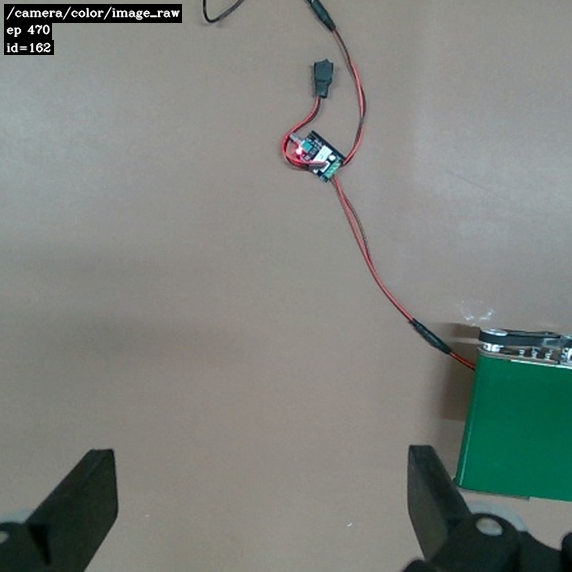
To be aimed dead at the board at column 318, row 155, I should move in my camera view up.
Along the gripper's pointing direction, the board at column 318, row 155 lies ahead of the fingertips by 40 cm.
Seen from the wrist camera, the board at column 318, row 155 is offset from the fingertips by 3 cm to the right.
